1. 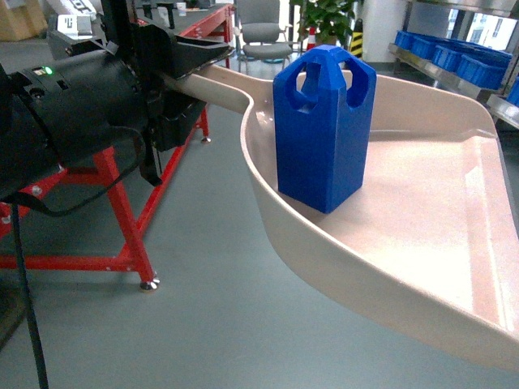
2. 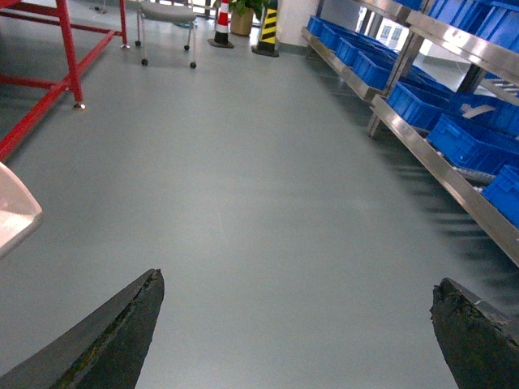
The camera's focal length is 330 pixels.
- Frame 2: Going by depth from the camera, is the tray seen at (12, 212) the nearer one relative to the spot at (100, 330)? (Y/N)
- N
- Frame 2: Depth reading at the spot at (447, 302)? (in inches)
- The camera is 3.5 in from the spot at (447, 302).
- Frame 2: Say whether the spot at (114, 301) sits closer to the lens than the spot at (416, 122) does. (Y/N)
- Y
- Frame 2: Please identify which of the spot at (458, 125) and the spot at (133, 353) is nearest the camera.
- Should be the spot at (133, 353).
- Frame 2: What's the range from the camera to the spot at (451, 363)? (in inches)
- I'd estimate 3.5 in.
